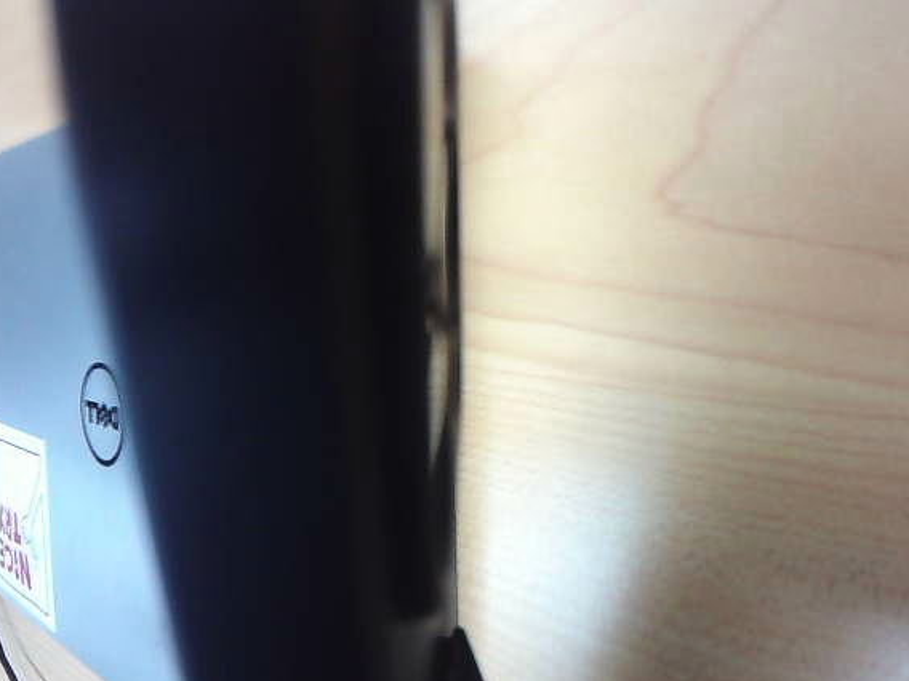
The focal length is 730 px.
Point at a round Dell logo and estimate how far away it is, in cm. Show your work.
Position in the image: (100, 394)
Endpoints: (96, 363), (105, 465)
Apparent span = √((105 − 96)² + (465 − 363)²) = 102 px
True span ≈ 4.1 cm
Distance from the camera = focal length × true span ÷ apparent span = 730 × 4.1 ÷ 102 = 29.3 cm
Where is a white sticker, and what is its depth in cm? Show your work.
Position in the image: (15, 454)
Endpoints: (13, 429), (23, 606)
Apparent span = √((23 − 13)² + (606 − 429)²) = 177 px
True span ≈ 9.3 cm
Distance from the camera = focal length × true span ÷ apparent span = 730 × 9.3 ÷ 177 = 38.4 cm
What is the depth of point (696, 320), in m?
0.144
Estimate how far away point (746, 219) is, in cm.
13.7
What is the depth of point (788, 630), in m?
0.135
